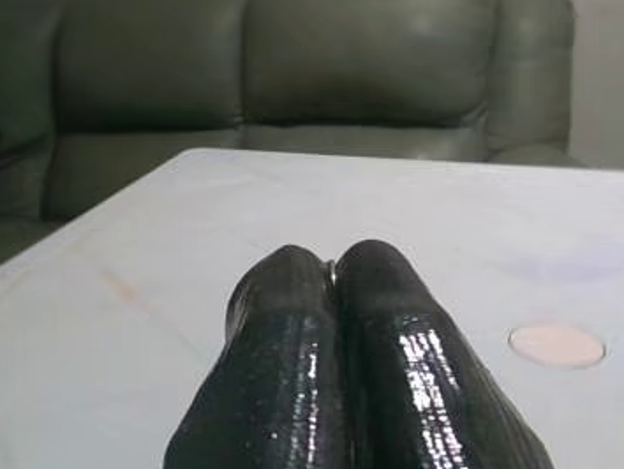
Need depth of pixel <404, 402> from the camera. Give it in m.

Estimated at 0.066 m.

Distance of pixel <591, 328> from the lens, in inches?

About 16.3 in.

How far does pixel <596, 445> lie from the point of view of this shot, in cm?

Roughly 31.5 cm.

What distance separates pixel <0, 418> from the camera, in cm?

That's 33.3 cm.

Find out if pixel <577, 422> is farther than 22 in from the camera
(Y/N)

N.

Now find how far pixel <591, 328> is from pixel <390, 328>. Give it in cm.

It comes to 37.3 cm.

